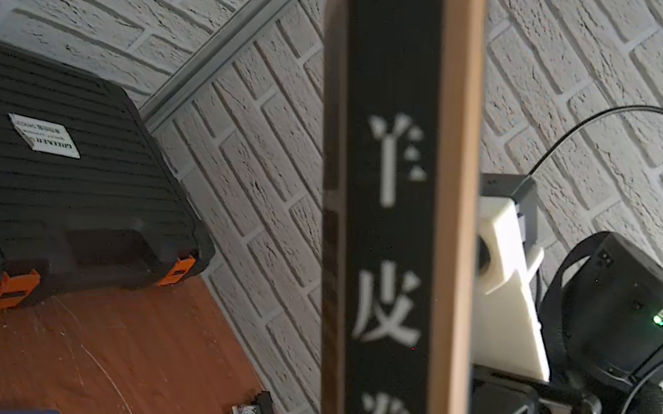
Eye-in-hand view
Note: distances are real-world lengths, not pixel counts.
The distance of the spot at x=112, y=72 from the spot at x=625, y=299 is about 72.5 cm.
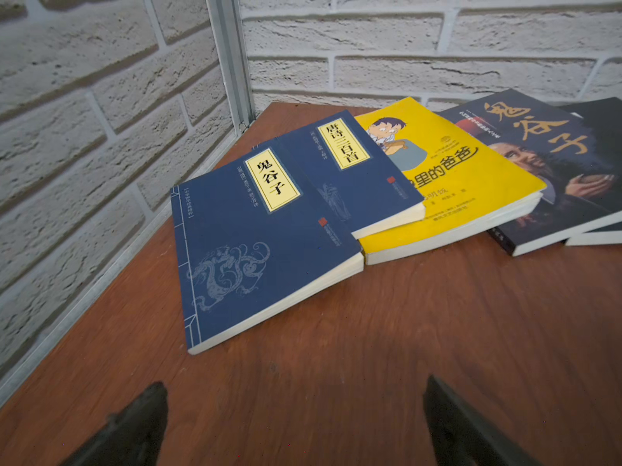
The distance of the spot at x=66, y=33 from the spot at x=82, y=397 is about 25.8 cm.
